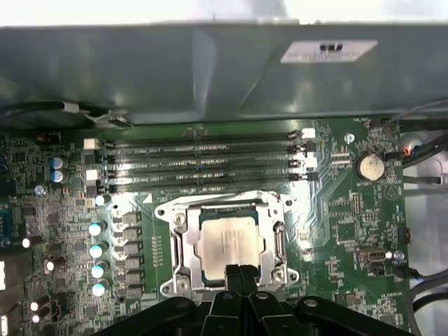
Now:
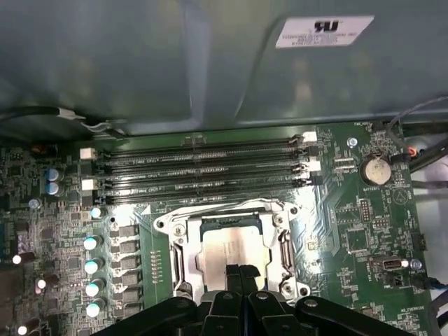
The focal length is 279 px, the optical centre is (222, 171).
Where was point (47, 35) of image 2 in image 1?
[56, 47]
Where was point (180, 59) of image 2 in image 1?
[186, 66]
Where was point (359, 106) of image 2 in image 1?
[359, 105]
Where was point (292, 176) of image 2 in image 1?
[289, 170]
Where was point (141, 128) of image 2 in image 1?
[144, 118]
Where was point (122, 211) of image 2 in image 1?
[125, 199]
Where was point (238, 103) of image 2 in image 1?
[240, 102]
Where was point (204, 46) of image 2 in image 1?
[210, 60]
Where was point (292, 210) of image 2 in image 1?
[287, 202]
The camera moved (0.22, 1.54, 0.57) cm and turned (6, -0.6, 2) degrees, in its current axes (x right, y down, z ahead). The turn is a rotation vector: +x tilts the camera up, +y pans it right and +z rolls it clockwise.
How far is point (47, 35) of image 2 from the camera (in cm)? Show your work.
Match in image 1: (56, 47)
Lens distortion: small
With the camera's turn undone = (56, 47) rotated by (-6, 0.6, -2) degrees = (63, 87)
Shift in y = 87 − 35 = 52 px
Pixels from centre = 87 − 171 = -84 px
Depth = (focal length × move down − pixels from centre × move ahead) ÷ shift = (279 × 1.54 − (-84) × 0.57) ÷ 52 = (429.66 − (-47.88)) ÷ 52 = 477.54 ÷ 52 = 9.2 cm
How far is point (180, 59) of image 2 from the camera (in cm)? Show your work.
Match in image 1: (186, 66)
Lens distortion: small
With the camera's turn undone = (186, 66) rotated by (-6, 0.6, -2) degrees = (187, 100)
Shift in y = 100 − 59 = 41 px
Pixels from centre = 100 − 171 = -71 px
Depth = (focal length × move down − pixels from centre × move ahead) ÷ shift = (279 × 1.54 − (-71) × 0.57) ÷ 41 = (429.66 − (-40.47)) ÷ 41 = 470.13 ÷ 41 = 11.5 cm
